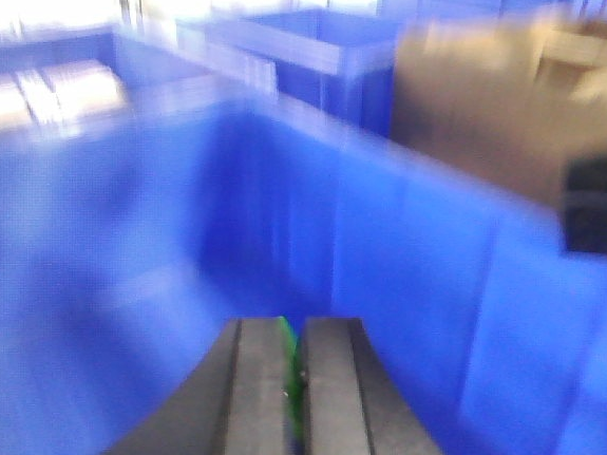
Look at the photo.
Seen from the camera, the blue bin at column 118, row 239 lies at a depth of 436 mm.
The depth of the surface at column 328, row 279 is 438 mm.
The camera is separated from the surface at column 267, row 398 by 85 mm.
The direct distance between the brown cardboard box at column 487, row 100 and the blue bin at column 118, row 239 works out to 351 mm.
